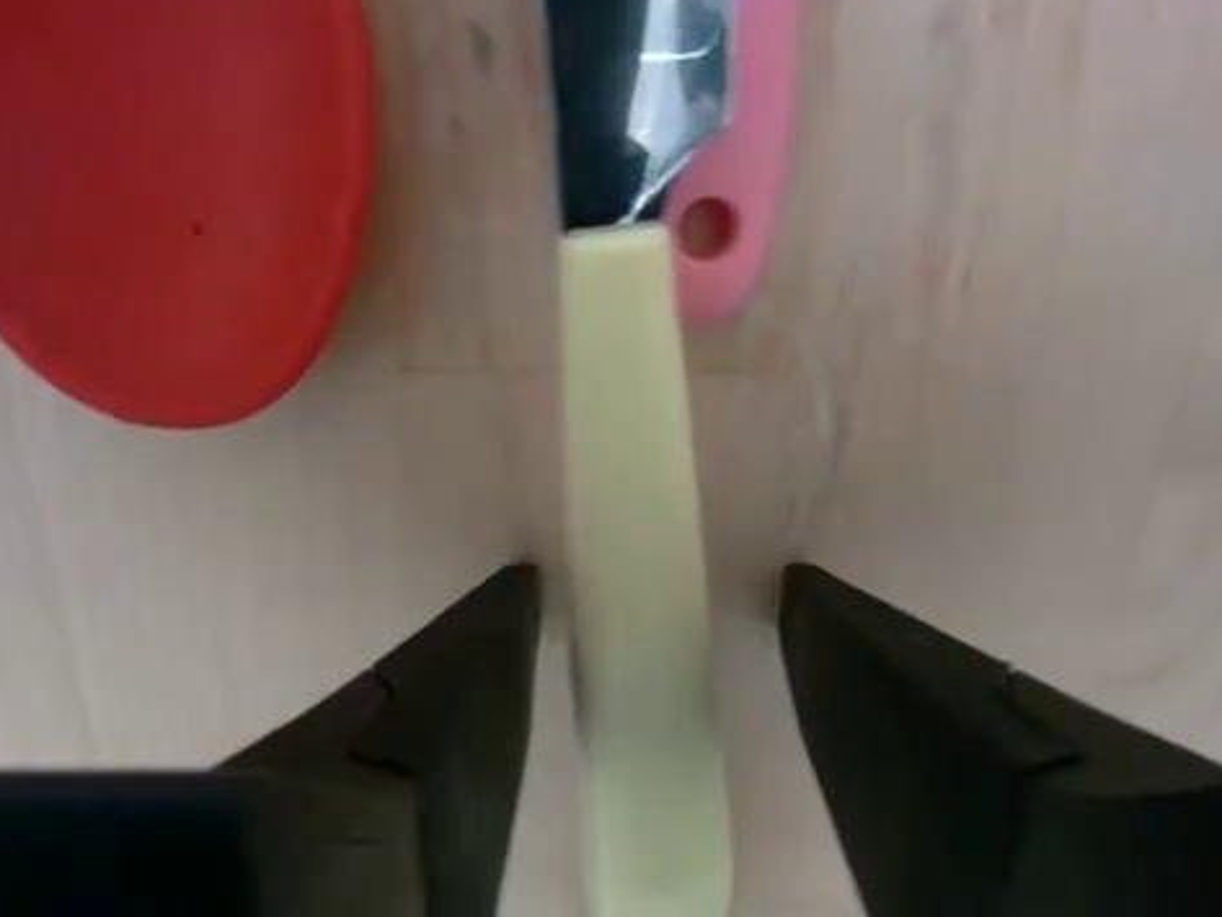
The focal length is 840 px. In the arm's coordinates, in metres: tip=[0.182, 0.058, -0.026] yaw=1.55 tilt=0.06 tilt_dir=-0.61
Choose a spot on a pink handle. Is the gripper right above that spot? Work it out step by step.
Pink handle: at (727, 192)
Going straight down, the gripper lands at: (653, 601)
Offset right in the image ≈ 0.004 m
Offset up in the image ≈ 0.053 m
Image right, in the arm's axes = (cos(yaw), sin(yaw)) = (cos(1.55), sin(1.55)) = (0.021, 1.000)
Image up, in the arm's axes = (-sin(yaw), cos(yaw)) = (-1.000, 0.021)
Move = offset right × image right + offset up × image up = 0.004 × (0.021, 1.000) + 0.053 × (-1.000, 0.021) = (-0.053, 0.005) m
New position = tip + move = (0.182, 0.058) + (-0.053, 0.005) = (0.129, 0.063) m
Distance to move = √((-0.053)² + 0.005²) = 0.053 m
Lined up (within 0.02 m)? 0.053 ≥ 0.02, so no
